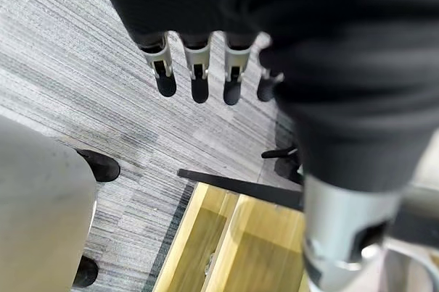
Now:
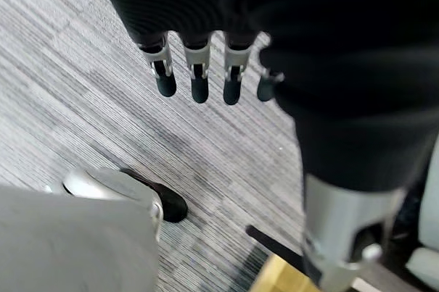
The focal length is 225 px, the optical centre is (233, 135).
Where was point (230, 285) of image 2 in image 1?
[171, 221]
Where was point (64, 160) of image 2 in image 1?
out of view
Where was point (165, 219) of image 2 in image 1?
[98, 180]
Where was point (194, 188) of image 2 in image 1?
[124, 148]
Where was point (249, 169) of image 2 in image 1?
[172, 122]
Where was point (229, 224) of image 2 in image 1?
[162, 172]
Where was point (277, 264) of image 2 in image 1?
[202, 189]
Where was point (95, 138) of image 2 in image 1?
[6, 117]
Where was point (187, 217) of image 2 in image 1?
[122, 174]
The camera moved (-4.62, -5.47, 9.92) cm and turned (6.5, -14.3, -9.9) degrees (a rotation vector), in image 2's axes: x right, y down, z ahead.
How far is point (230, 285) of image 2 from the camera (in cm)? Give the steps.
Match in image 1: (171, 221)
Lens distortion: small
Corrected for the turn = (171, 221) rotated by (-6.5, 14.3, 9.9) degrees = (211, 240)
Parallax in y = 240 - 285 = -45 px
Pixels from centre = 240 - 135 = 105 px
Depth = (focal length * move down - pixels from centre * move ahead) / parallax = (225 * (-5.47) - 105 * 9.92) / (-45) = (-1230.75 - 1041.6) / (-45) = -2272.35 / (-45) = 50.5 cm
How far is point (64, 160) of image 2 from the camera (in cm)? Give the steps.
Match in image 1: out of view, so can't triangulate
Depth ~ 44.6 cm
